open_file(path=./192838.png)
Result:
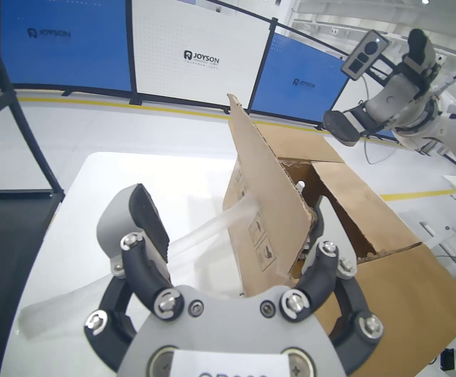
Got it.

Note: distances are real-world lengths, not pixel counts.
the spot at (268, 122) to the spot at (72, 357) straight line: 2.77 m
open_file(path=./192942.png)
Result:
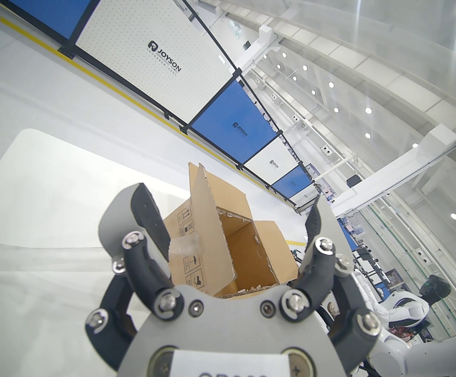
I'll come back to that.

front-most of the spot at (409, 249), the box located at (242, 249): The box located at (242, 249)
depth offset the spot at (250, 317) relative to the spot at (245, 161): -3.46 m
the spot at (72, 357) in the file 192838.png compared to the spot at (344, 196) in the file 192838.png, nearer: The spot at (72, 357) in the file 192838.png
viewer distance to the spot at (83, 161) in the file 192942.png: 0.43 m
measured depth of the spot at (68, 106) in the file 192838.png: 1.74 m
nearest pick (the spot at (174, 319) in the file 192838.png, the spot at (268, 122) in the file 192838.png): The spot at (174, 319) in the file 192838.png
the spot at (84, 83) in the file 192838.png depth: 1.88 m
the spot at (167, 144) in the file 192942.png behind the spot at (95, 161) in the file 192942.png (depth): 1.62 m
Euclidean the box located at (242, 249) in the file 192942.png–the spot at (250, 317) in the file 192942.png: 0.59 m
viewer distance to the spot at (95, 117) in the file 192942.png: 1.42 m
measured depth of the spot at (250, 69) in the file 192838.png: 2.14 m
